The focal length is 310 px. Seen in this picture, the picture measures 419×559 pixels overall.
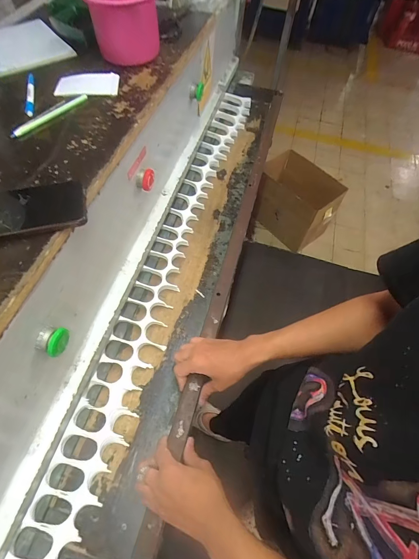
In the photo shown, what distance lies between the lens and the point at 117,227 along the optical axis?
0.685 m

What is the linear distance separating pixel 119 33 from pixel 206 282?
1.615ft

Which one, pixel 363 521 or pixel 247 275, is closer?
pixel 363 521

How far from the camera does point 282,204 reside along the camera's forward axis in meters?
1.857

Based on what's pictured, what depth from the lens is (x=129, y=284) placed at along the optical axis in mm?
598

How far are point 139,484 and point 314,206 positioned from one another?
1703mm

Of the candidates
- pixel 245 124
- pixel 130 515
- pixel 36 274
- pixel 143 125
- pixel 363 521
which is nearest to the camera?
pixel 363 521

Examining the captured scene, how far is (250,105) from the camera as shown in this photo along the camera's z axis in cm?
100.2

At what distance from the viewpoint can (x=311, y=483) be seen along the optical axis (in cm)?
34.3

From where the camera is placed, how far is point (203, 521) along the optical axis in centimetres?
38.0

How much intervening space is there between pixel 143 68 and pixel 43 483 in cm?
73.2

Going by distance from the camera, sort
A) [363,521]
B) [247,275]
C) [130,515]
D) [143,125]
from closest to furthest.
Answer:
[363,521]
[130,515]
[143,125]
[247,275]

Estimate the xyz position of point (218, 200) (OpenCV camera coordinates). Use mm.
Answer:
(24, -207, 804)

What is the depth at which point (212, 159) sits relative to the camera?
2.785 feet

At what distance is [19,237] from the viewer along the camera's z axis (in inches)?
14.40

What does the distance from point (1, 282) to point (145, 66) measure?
0.506 metres

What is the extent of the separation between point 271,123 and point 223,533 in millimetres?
1006

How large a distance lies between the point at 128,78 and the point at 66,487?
69.8 cm

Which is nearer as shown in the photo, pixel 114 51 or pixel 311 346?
pixel 311 346

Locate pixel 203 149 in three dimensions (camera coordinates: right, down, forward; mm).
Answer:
(-18, -370, 875)

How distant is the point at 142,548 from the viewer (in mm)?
422

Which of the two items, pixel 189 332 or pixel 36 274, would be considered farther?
pixel 189 332

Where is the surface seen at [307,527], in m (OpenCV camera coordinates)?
(0.104, 0.263, 0.327)
